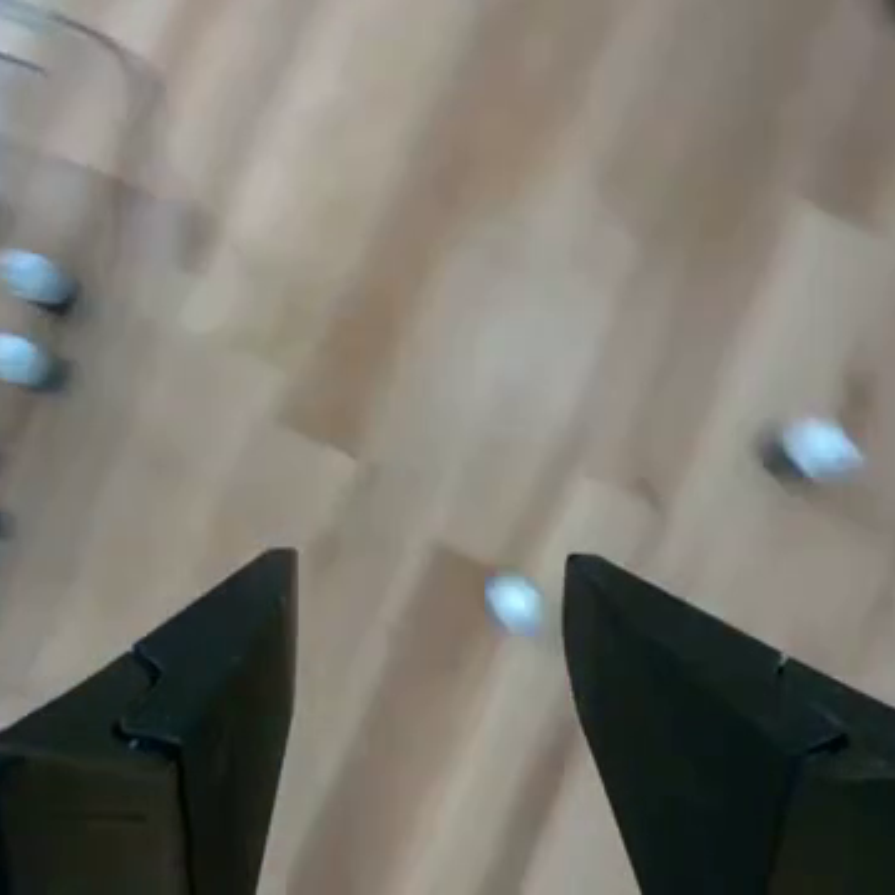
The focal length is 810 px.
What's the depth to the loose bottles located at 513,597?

29.3 cm.

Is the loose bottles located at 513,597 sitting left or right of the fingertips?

Right.

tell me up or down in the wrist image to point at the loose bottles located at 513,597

Down.

